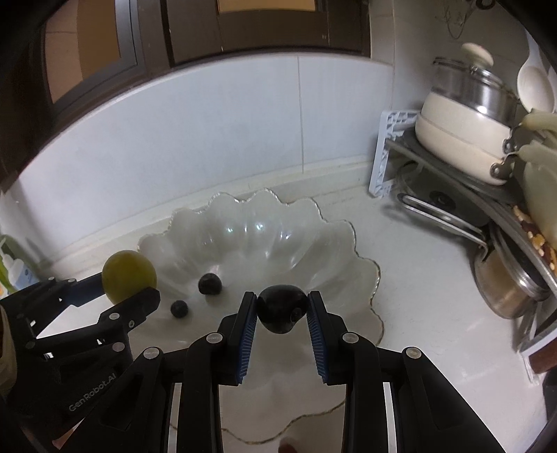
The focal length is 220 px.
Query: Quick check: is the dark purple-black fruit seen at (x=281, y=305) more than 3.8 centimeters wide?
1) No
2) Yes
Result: 1)
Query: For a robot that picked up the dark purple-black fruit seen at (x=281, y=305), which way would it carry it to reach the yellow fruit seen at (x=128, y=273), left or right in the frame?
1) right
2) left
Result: 2)
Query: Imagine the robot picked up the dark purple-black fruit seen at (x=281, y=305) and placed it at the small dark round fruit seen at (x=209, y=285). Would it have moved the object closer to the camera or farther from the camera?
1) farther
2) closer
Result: 1)
